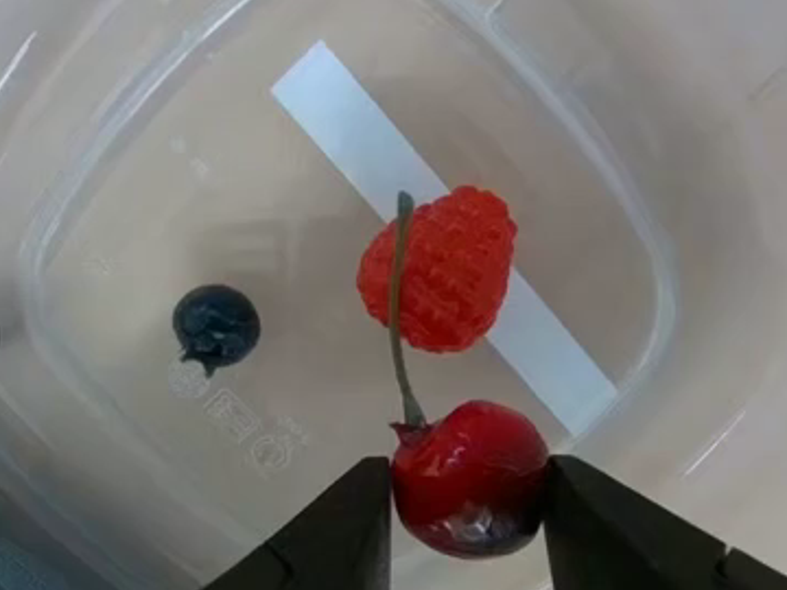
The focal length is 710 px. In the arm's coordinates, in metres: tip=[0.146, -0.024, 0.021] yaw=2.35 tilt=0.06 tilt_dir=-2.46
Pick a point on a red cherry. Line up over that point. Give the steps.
Red cherry: at (471, 468)
Going straight down, the gripper lands at: (450, 485)
Gap right in the image ≈ 0.002 m
Gap up in the image ≈ 0.008 m
Image right, in the arm's axes = (cos(yaw), sin(yaw)) = (cos(2.35), sin(2.35)) = (-0.703, 0.711)
Image up, in the arm's axes = (-sin(yaw), cos(yaw)) = (-0.711, -0.703)
Move = gap right * image right + gap up * image up = 0.002 * (-0.703, 0.711) + 0.008 * (-0.711, -0.703) = (-0.007, -0.004) m
New position = tip + move = (0.146, -0.024) + (-0.007, -0.004) = (0.139, -0.028) m
Length of the move = sqrt((-0.007)^2 + (-0.004)^2) = 0.008 m
Lined up before moving (within 0.02 m)? 0.008 < 0.02, so yes
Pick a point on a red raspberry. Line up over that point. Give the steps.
Red raspberry: at (438, 267)
Going straight down, the gripper lands at: (450, 485)
Gap right in the image ≈ -0.002 m
Gap up in the image ≈ 0.031 m
Image right, in the arm's axes = (cos(yaw), sin(yaw)) = (cos(2.35), sin(2.35)) = (-0.703, 0.711)
Image up, in the arm's axes = (-sin(yaw), cos(yaw)) = (-0.711, -0.703)
Move = gap right * image right + gap up * image up = -0.002 * (-0.703, 0.711) + 0.031 * (-0.711, -0.703) = (-0.021, -0.023) m
New position = tip + move = (0.146, -0.024) + (-0.021, -0.023) = (0.125, -0.047) m
Length of the move = sqrt((-0.021)^2 + (-0.023)^2) = 0.031 m
Lined up before moving (within 0.02 m)? 0.031 >= 0.02, so no
